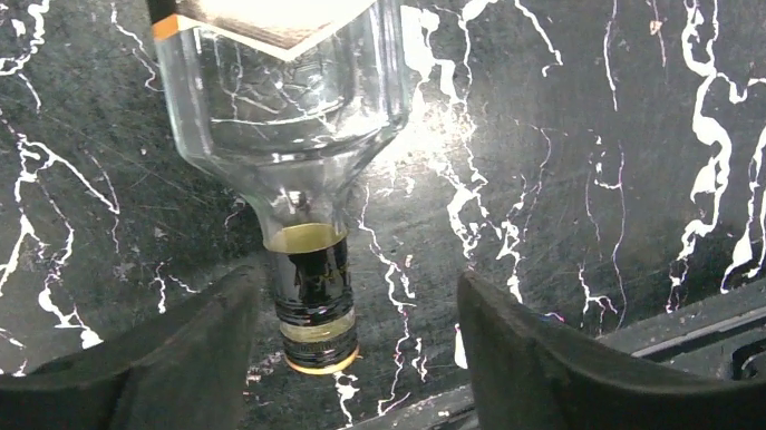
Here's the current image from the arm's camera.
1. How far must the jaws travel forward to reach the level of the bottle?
2.9 cm
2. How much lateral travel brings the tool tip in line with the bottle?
left 1.8 cm
